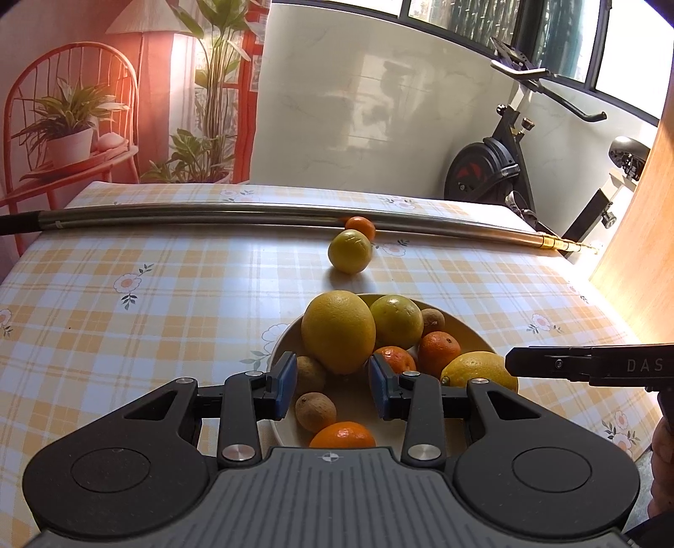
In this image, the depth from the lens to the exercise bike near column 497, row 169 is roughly 1.112 m.
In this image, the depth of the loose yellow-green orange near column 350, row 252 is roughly 0.321 m.
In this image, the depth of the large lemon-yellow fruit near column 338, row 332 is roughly 0.211 m.
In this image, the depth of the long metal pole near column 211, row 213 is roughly 0.368 m.
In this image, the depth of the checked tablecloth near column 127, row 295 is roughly 0.261 m.
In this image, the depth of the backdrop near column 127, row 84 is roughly 0.590 m.
